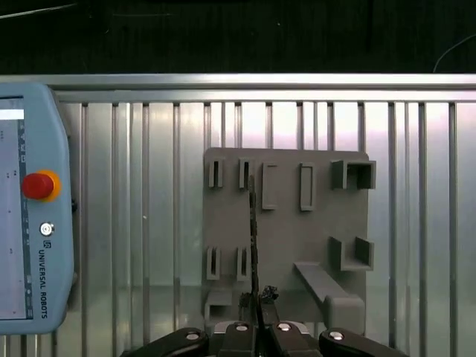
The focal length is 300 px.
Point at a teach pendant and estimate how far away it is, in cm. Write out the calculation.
Pixel: (30, 261)
Edge pixels: (37, 84), (37, 333)
Span in the image = 333 - 84 = 249 px
True span ~ 28.8 cm
Distance = focal length * true span / span in the image = 300 * 28.8 / 249 = 34.7 cm
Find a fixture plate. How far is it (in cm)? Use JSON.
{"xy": [291, 223], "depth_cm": 37.0}
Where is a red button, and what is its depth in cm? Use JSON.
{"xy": [38, 184], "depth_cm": 31.5}
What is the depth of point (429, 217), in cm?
37.8
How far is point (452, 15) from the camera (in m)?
1.18
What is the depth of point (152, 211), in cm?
37.6
